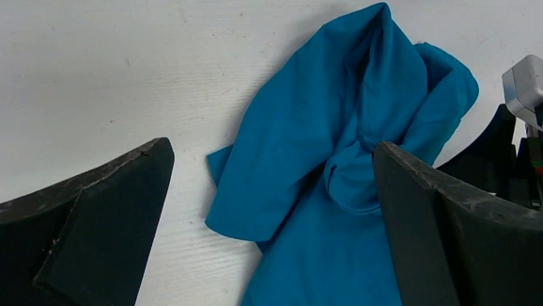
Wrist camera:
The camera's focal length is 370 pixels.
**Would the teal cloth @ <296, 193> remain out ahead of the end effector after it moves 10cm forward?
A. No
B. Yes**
A. No

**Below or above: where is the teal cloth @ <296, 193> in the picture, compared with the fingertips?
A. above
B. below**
B. below

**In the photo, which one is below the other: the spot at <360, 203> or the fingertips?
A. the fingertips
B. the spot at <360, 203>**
B. the spot at <360, 203>

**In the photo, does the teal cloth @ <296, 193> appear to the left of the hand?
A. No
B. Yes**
A. No

